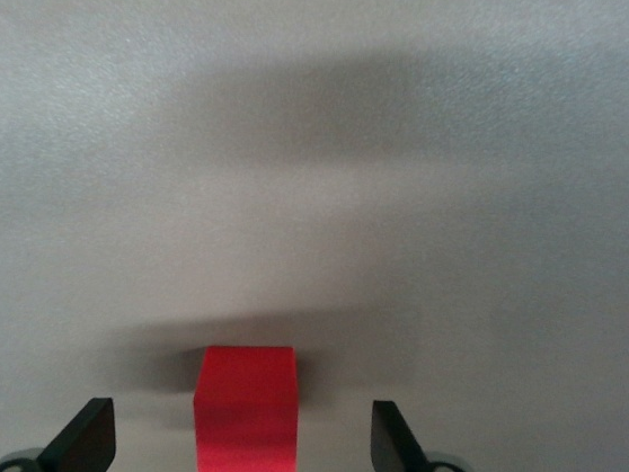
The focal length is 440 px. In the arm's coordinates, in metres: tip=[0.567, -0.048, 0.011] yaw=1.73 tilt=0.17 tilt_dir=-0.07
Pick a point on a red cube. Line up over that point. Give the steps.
Red cube: pixel (247, 392)
Going straight down, the gripper lands at: (244, 427)
Error right in the image ≈ 0.003 m
Error up in the image ≈ 0.027 m
Image right, in the arm's axes = (cos(yaw), sin(yaw)) = (cos(1.73), sin(1.73)) = (-0.159, 0.987)
Image up, in the arm's axes = (-sin(yaw), cos(yaw)) = (-0.987, -0.159)
Move = error right × image right + error up × image up = 0.003 × (-0.159, 0.987) + 0.027 × (-0.987, -0.159) = (-0.027, -0.001) m
Target = tip + move = (0.567, -0.048) + (-0.027, -0.001) = (0.540, -0.049) m
Distance to move = √((-0.027)² + (-0.001)²) = 0.027 m
Already lined up (within 0.02 m)? 0.027 ≥ 0.02, so no
